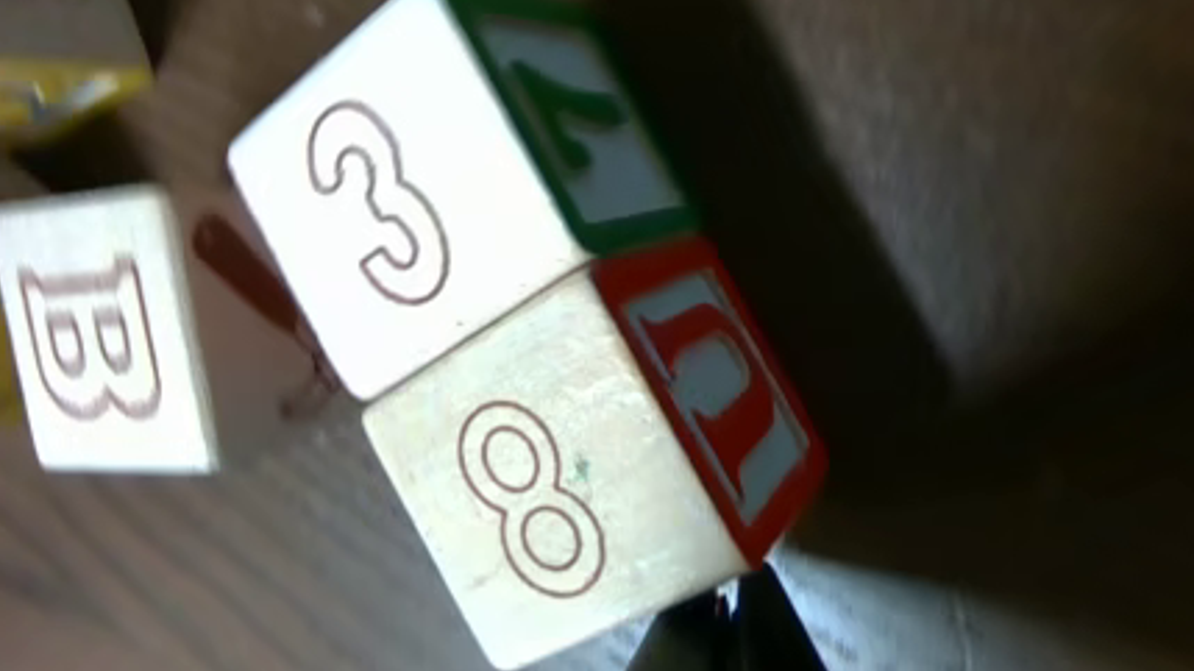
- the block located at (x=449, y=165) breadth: 3.9 cm
